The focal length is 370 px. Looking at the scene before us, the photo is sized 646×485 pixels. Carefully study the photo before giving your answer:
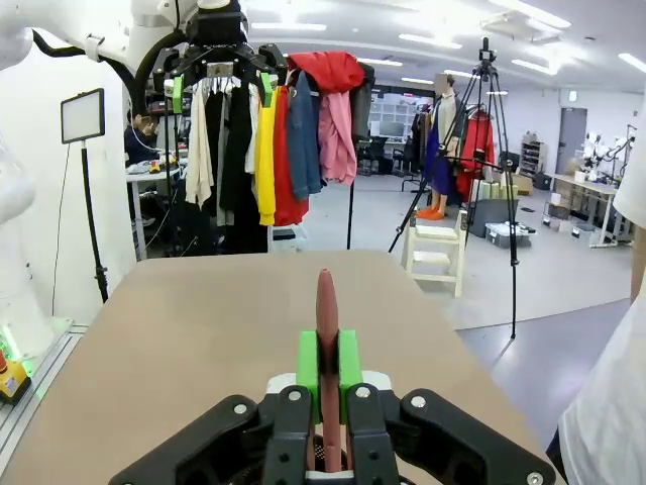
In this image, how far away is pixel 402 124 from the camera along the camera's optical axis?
5628mm

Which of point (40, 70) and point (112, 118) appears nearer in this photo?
point (40, 70)

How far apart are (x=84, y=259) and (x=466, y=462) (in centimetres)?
168.9

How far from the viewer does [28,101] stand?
913 millimetres

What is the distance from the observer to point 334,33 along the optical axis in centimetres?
497.4

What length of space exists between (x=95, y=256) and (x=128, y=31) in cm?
66.9

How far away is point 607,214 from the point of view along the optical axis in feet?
12.619

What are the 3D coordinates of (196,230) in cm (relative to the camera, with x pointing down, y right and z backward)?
(-18.0, -104.6, -290.6)

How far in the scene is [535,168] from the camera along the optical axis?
5.901 metres

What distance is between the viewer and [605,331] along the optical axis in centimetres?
207.6

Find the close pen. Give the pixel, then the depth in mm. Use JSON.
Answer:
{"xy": [325, 314], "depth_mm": 144}

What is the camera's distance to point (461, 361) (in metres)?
0.476

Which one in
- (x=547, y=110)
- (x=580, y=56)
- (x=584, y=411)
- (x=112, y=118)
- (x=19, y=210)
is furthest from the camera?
(x=547, y=110)

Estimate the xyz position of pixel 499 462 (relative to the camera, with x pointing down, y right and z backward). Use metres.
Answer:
(0.054, 0.045, -0.076)

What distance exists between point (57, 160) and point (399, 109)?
5321mm

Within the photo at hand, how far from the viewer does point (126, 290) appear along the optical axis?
2.141 feet

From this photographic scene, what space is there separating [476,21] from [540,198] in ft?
11.323

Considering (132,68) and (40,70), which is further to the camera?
(40,70)
